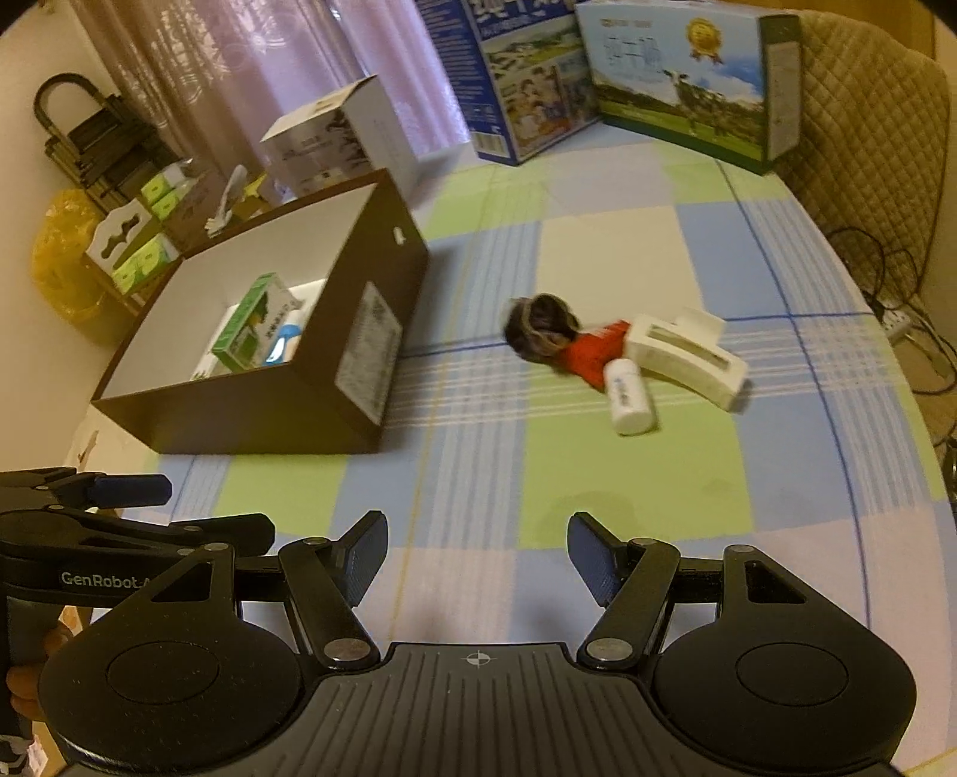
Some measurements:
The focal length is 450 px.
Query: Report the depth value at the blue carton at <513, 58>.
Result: 42.9 cm.
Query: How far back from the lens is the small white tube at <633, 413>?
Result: 27.2 cm.
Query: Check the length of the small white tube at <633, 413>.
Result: 5.2 cm.
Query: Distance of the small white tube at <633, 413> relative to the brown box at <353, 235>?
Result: 24.8 cm.
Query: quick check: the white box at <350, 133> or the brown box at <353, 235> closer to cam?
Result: The brown box.
